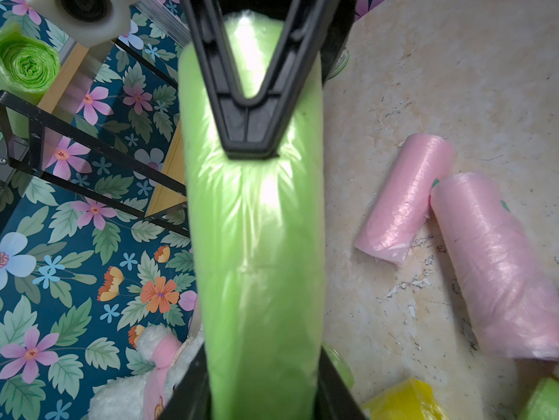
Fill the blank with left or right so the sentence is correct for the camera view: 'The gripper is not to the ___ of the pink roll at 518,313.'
right
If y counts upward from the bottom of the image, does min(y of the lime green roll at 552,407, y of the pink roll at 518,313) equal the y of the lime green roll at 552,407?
yes
